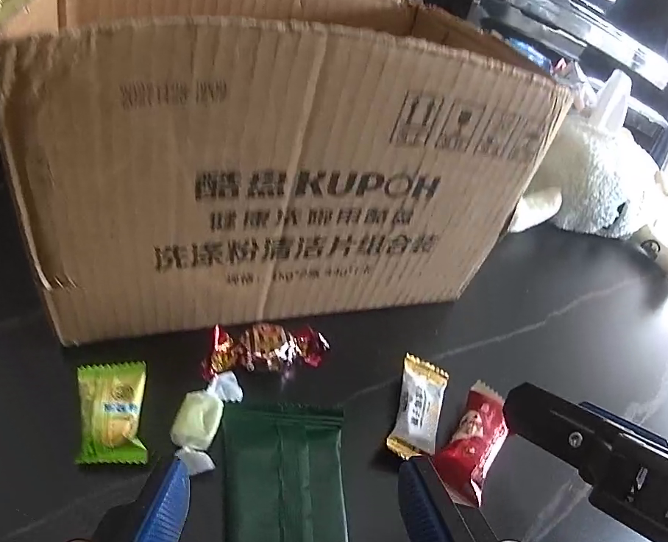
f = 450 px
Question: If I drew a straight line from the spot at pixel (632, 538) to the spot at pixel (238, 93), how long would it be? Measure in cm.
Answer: Around 28.9 cm.

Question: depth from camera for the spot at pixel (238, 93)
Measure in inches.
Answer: Roughly 5.3 in.

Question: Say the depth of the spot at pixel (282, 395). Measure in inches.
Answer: Maybe 8.0 in.

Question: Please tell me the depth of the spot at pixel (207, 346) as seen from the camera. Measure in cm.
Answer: Depth: 21.2 cm.

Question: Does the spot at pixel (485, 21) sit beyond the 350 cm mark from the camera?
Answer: No.

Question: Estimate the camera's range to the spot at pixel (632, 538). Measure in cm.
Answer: Its depth is about 18.3 cm.

